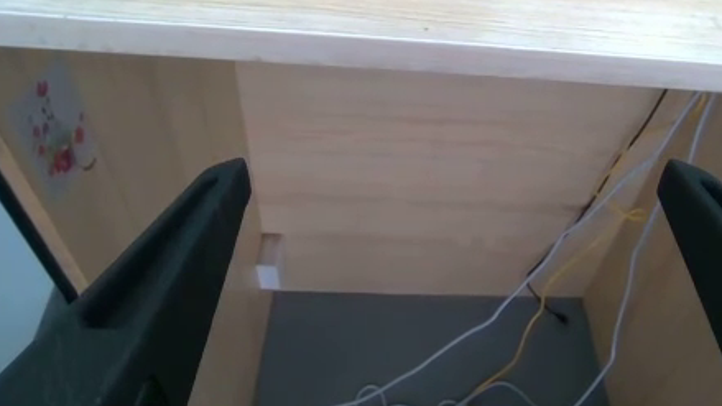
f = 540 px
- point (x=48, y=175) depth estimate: 0.39 metres
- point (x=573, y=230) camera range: 1.06 metres
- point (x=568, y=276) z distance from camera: 1.17 metres
